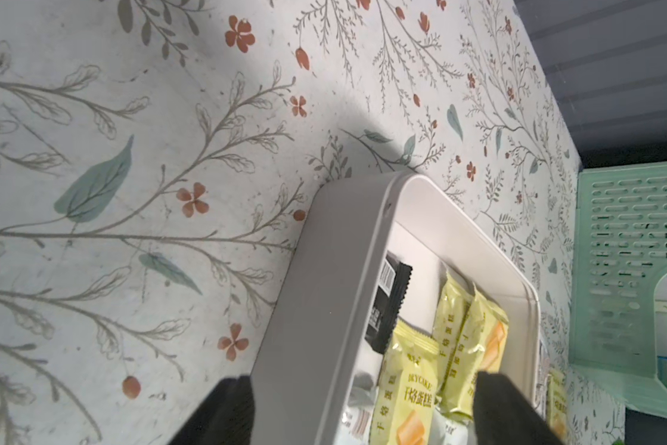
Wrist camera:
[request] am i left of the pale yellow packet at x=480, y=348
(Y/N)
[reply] Y.
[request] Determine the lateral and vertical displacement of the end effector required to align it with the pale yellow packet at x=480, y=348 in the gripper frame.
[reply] The in-plane displacement from the gripper axis to the pale yellow packet at x=480, y=348 amounts to 8.1 centimetres right and 13.1 centimetres down.
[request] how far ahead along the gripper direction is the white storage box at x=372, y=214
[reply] Counting only the direction the gripper points, the white storage box at x=372, y=214 is ahead of the jaw tips by 9.4 centimetres.
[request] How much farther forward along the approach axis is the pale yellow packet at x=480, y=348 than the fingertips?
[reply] Moving straight along its axis, the tool tip reaches the level of the pale yellow packet at x=480, y=348 after 12.4 centimetres.
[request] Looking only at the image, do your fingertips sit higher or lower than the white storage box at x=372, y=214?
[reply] The fingertips are lower in the image.
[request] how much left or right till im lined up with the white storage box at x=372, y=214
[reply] I need to move sideways to line up with the white storage box at x=372, y=214, and the move is 0.7 centimetres right.
